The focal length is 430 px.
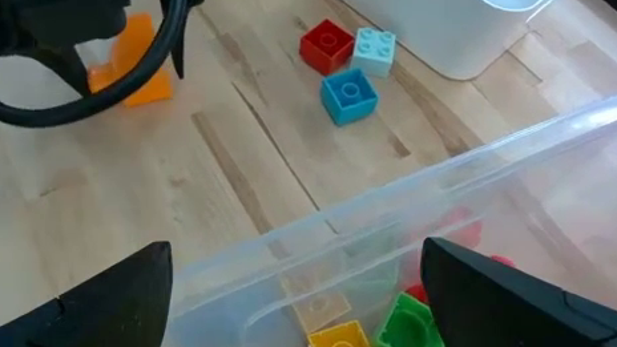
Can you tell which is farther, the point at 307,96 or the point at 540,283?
the point at 307,96

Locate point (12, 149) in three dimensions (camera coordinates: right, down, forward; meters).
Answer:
(-0.218, -0.018, 0.299)

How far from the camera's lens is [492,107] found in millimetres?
369

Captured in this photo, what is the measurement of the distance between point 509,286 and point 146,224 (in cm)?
25.2

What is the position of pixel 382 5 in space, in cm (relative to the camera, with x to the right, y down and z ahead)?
(6.1, -14.0, 37.5)

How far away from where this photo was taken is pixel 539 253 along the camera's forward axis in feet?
1.021

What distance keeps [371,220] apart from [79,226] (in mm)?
200

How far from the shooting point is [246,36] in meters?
0.377

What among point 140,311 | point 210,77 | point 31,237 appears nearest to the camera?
point 140,311

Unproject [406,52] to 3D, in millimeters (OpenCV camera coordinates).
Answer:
(83, -104, 388)

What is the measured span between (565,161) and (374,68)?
0.163 meters

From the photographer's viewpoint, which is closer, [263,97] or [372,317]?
[372,317]

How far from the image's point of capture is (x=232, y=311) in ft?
0.870

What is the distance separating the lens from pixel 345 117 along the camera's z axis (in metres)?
0.332

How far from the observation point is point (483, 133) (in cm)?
35.5

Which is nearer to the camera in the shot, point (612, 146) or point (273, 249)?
point (273, 249)

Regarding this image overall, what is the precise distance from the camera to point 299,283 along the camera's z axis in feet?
0.917

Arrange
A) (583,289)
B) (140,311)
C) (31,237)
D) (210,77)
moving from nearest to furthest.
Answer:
(140,311)
(31,237)
(583,289)
(210,77)

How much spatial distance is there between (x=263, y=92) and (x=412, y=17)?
0.435ft

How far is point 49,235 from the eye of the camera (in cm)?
27.2

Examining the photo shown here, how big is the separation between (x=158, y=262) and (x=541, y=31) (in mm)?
435

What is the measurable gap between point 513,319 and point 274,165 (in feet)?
0.825

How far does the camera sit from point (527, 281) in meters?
0.083
